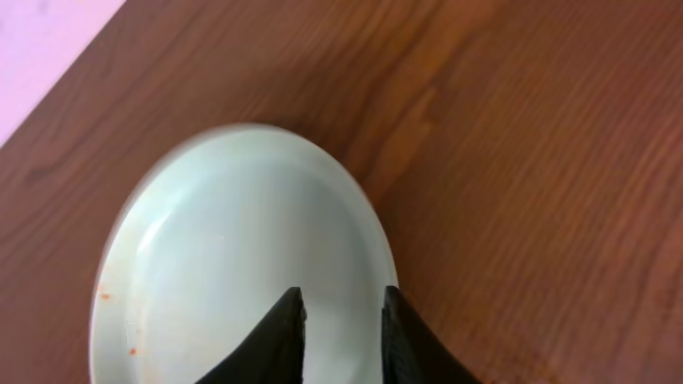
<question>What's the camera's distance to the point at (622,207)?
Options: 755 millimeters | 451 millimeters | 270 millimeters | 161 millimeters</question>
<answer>161 millimeters</answer>
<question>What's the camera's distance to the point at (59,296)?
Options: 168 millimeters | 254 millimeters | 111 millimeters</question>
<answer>254 millimeters</answer>
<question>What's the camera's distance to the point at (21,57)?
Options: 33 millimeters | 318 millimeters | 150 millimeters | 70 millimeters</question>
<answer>318 millimeters</answer>
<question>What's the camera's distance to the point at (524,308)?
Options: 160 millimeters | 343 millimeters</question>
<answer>160 millimeters</answer>
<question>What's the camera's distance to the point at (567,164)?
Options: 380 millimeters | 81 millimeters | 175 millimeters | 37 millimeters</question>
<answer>175 millimeters</answer>
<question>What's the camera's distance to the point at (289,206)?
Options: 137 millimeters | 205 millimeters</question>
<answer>205 millimeters</answer>
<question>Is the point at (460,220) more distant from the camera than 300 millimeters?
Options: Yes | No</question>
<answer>No</answer>
